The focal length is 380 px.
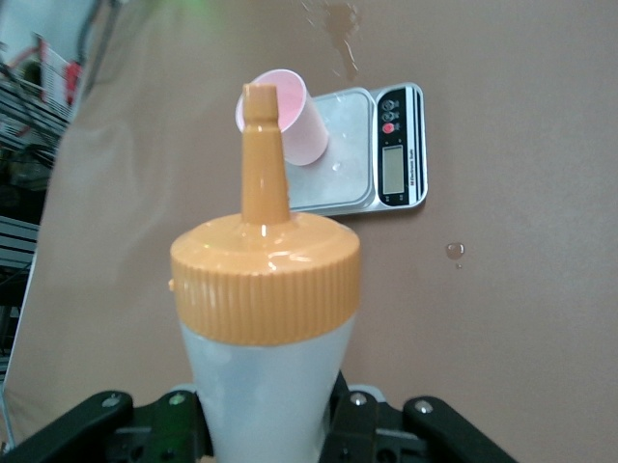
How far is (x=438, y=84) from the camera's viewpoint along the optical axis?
1.408 feet

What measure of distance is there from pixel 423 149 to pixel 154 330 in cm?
41.4

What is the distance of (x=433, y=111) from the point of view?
0.42 m

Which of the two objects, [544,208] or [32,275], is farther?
[32,275]

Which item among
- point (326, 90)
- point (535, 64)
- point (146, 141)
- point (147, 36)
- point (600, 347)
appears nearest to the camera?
point (600, 347)

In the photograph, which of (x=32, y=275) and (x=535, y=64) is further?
(x=32, y=275)

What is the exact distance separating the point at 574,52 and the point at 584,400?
333mm

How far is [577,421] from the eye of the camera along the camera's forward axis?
30.0 centimetres

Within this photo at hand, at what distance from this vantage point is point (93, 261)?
59.6 centimetres

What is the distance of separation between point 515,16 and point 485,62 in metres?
0.06

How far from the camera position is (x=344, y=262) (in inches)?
4.32

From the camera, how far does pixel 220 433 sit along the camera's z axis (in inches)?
4.00

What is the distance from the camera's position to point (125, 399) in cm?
10.6

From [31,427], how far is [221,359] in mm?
674

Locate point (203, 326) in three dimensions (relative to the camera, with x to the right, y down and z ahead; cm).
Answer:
(-2.4, 2.1, 8.2)

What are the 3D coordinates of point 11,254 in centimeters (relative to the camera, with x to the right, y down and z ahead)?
(-100.6, 7.1, 123.9)

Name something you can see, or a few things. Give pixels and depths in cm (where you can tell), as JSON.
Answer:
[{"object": "sauce bottle", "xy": [263, 358], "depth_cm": 8.3}, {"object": "water drop", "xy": [454, 251]}]

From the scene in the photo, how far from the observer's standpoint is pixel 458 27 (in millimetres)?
438
